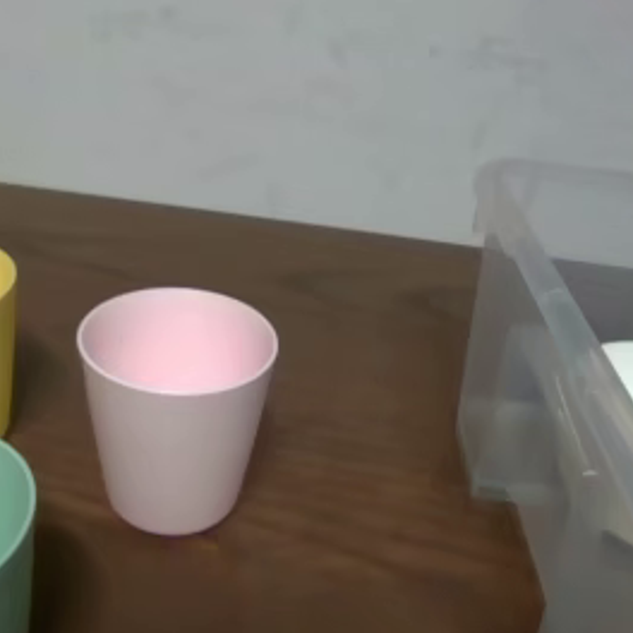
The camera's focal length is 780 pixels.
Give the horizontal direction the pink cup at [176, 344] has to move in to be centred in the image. right
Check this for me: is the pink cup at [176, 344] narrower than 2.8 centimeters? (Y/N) N.
